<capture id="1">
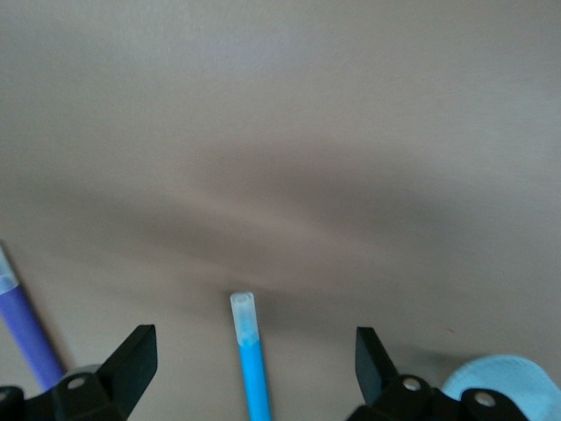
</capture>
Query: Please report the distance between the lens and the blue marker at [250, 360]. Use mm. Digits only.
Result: 241
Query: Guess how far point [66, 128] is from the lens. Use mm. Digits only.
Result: 197
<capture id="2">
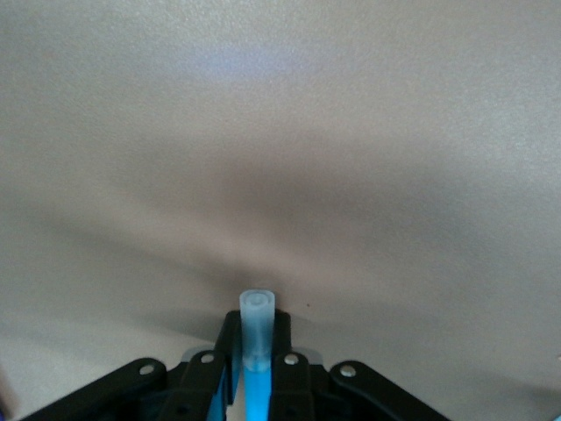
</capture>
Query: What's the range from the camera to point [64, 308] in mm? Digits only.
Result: 157
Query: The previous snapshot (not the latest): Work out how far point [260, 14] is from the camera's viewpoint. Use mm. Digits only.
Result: 177
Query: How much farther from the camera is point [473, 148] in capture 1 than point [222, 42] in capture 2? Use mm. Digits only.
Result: 78
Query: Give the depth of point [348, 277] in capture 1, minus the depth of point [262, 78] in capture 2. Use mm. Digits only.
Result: 103
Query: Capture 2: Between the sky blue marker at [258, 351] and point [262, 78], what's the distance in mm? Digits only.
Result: 112
